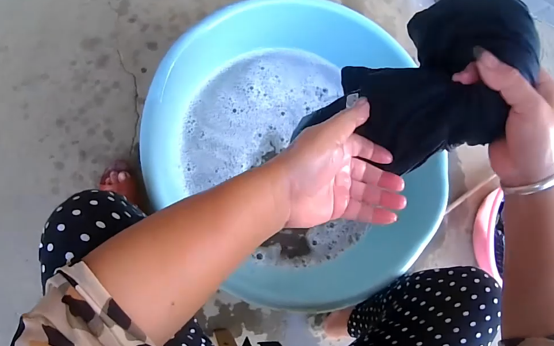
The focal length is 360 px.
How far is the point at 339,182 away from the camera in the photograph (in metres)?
0.31

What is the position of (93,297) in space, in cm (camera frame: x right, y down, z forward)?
(-11.3, 7.2, 18.4)

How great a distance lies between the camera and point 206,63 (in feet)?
2.00

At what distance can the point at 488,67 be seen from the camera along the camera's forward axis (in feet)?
0.67

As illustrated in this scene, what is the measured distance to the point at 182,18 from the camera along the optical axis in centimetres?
74.8

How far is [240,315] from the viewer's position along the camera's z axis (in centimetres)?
69.2

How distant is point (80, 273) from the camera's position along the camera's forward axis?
193 mm

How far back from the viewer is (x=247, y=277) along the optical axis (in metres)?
0.63

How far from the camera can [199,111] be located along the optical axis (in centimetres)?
66.9

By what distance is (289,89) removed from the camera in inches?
29.08

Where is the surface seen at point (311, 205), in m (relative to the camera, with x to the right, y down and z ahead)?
(0.028, 0.026, 0.287)

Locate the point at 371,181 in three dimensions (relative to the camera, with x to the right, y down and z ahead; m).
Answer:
(0.090, 0.007, 0.330)
